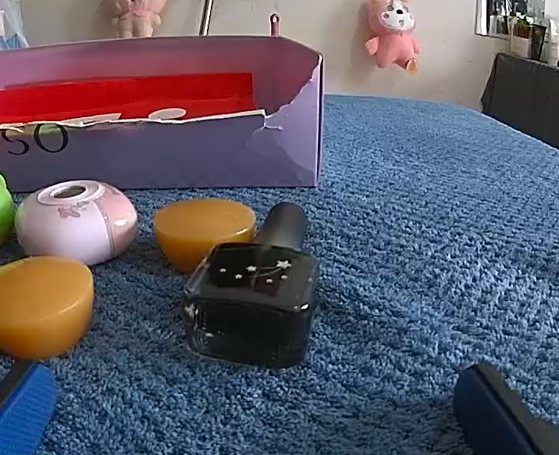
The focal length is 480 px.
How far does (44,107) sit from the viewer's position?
0.402m

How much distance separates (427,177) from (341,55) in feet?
4.078

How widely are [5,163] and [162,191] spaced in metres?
0.086

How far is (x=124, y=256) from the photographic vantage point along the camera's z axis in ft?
0.577

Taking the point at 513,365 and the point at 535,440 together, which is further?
the point at 513,365

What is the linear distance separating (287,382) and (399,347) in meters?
0.035

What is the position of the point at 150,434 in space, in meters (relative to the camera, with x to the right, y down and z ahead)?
(-0.029, 0.047, 0.100)

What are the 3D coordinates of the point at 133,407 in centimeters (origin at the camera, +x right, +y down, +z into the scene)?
(-3.5, 4.4, 10.7)

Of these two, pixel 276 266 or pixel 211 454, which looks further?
pixel 276 266

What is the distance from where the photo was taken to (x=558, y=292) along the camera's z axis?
0.159 metres

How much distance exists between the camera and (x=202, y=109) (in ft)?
1.327

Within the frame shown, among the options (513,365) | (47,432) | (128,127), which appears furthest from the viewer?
(128,127)

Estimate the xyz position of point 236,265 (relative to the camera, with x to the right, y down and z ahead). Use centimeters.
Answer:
(-1.2, 1.1, 13.6)

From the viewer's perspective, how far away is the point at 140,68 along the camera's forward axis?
0.413m

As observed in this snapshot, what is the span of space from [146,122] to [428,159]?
19.3 cm

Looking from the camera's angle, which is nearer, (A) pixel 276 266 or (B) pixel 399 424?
(B) pixel 399 424

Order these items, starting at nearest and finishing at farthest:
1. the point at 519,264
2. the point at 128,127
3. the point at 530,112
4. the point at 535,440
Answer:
the point at 535,440 < the point at 519,264 < the point at 128,127 < the point at 530,112

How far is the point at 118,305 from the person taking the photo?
0.481 ft

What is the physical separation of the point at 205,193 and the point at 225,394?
141mm

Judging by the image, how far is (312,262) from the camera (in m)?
0.139

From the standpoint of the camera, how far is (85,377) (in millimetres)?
115

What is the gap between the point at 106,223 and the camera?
0.162 m

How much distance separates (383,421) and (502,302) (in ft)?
0.242
